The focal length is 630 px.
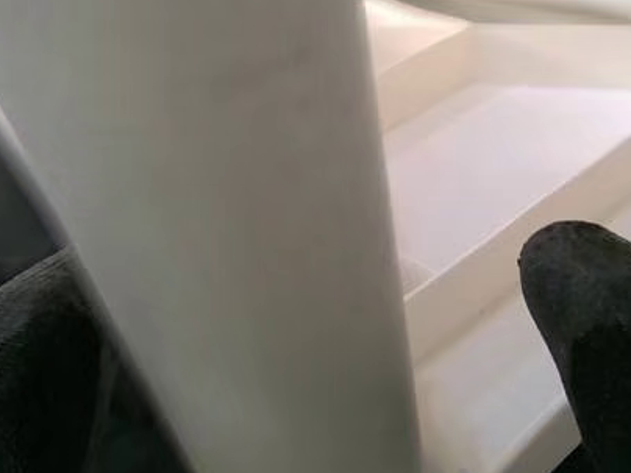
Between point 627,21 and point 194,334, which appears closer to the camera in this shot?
point 194,334

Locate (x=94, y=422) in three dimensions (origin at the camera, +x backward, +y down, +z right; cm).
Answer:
(-7.6, 2.2, -2.7)

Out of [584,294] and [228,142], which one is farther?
[584,294]

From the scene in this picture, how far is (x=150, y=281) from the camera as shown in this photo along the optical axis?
6.9 cm

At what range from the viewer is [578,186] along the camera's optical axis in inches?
8.49

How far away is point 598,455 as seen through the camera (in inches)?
3.26

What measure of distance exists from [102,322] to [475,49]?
28.3 centimetres

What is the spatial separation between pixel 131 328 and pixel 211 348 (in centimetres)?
1.1

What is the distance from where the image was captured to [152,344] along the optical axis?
74 millimetres

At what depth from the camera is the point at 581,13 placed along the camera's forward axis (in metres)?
0.311

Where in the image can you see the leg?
(199, 178)

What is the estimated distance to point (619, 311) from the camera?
0.076 m

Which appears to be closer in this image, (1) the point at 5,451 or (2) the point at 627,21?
(1) the point at 5,451

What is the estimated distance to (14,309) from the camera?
70 mm

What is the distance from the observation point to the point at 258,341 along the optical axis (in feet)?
0.229

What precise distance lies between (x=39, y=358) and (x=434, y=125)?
0.822 feet

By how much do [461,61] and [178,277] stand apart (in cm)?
27.6

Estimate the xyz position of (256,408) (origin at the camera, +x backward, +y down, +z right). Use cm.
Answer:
(-7.4, 2.0, -0.7)
